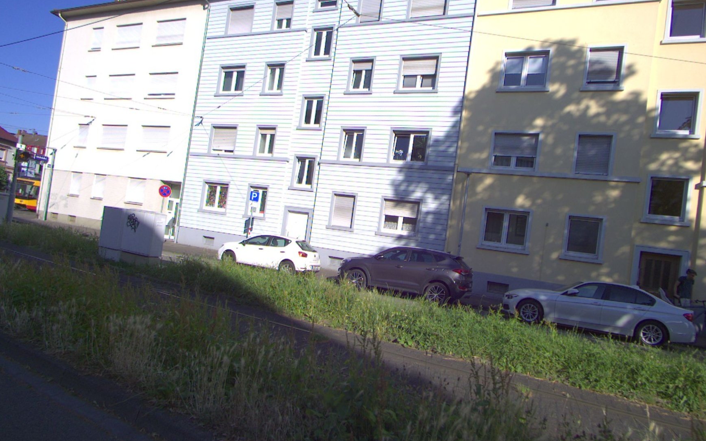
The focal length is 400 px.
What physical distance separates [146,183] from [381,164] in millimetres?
14407

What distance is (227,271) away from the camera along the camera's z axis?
919 cm

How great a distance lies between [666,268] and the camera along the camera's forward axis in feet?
44.1

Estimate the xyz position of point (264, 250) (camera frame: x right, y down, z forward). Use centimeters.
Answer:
(-318, 105, 1454)

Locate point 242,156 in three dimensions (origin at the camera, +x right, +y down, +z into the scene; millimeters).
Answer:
(-5639, -3119, 20902)

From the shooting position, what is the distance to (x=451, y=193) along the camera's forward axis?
1634 cm

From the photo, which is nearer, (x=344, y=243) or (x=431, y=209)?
(x=431, y=209)

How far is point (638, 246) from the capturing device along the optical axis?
13.6 meters

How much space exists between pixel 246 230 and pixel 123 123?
37.2 ft

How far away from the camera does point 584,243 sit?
1442 centimetres

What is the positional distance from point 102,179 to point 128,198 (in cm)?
256

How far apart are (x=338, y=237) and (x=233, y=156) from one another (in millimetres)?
7356

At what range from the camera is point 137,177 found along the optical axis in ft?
78.6

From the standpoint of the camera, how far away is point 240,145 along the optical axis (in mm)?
21056

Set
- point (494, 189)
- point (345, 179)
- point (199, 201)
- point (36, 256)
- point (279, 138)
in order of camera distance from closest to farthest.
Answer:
point (36, 256), point (494, 189), point (345, 179), point (279, 138), point (199, 201)

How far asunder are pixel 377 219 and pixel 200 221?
10.0 meters

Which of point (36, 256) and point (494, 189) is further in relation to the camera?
point (494, 189)

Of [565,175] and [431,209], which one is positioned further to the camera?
[431,209]

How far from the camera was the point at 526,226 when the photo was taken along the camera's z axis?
50.8ft

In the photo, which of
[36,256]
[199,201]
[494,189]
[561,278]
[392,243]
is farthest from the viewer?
[199,201]

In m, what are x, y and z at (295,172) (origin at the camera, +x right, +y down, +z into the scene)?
(-2.78, -2.26, 19.82)

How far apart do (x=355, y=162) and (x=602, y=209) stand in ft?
32.7

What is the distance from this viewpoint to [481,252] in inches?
617
